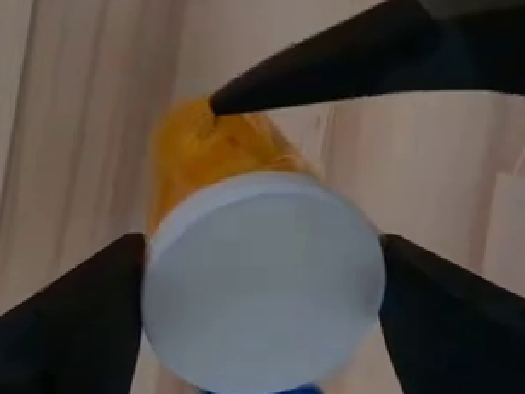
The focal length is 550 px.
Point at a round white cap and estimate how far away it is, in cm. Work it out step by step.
Position in the image: (265, 277)
Edge pixels: (144, 283), (384, 283)
Apparent span = 384 - 144 = 240 px
Physical span ≈ 4.3 cm
Distance from the camera = focal length * physical span / apparent span = 550 * 4.3 / 240 = 9.9 cm
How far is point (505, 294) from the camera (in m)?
0.080
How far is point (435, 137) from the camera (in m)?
0.395
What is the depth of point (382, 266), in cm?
9.9
